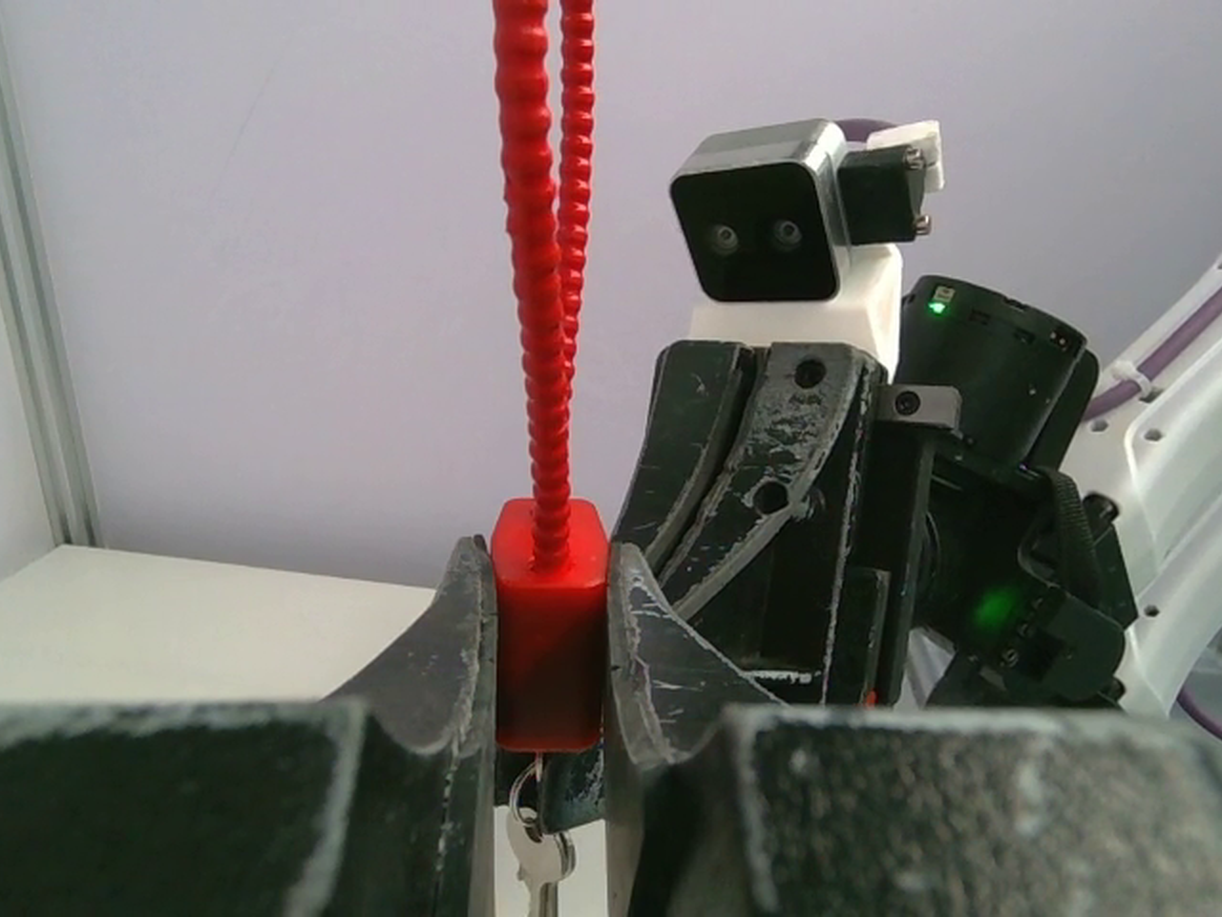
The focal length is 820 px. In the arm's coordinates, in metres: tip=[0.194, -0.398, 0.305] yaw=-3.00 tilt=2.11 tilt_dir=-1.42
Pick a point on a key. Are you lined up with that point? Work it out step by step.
Key: pixel (543, 851)
Going straight down, the gripper lands: below the image
Offset right in the image ~ -0.002 m
Offset up in the image ~ -0.016 m (measured parallel to the ground, though from here the point appears above the landing spot)
Image right, in the arm's axes = (cos(yaw), sin(yaw)) = (cos(-3.00), sin(-3.00)) = (-0.990, -0.141)
Image up, in the arm's axes = (-sin(yaw), cos(yaw)) = (0.141, -0.990)
Move = offset right * image right + offset up * image up = -0.002 * (-0.990, -0.141) + (-0.016) * (0.141, -0.990) = (0.000, 0.016) m
Target = tip + move = (0.194, -0.398) + (0.000, 0.016) = (0.194, -0.382) m
Distance to move = sqrt(0.000**2 + 0.016**2) = 0.016 m
Lined up (within 0.02 m)? 0.016 < 0.02, so yes
